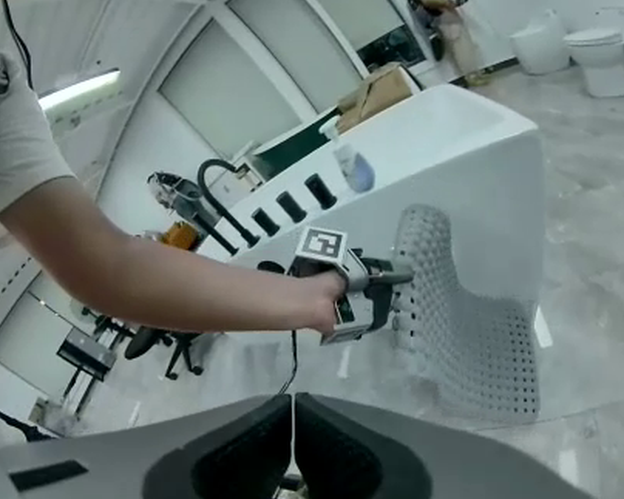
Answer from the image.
Input: Judging from the image, how far is the tub located at (473,144) from point (113,397) in mm? Leave out the unit.
Output: 3787
Input: Judging from the image, how far is point (373,261) from point (255,277) in mm? Leave out the unit.
Output: 176
Input: Judging from the image, how far is point (411,99) from point (297,283) in mm? Leave out the unit.
Output: 1040
Input: Judging from the image, how far is point (352,371) from point (107,420) in mm? Leave out the unit.
Output: 3029
Input: From the camera's point of view, is the tub located at (473,144) more than 240 mm away?
Output: yes
Input: camera to point (352,371) longer than camera to point (297,283)?
Output: yes
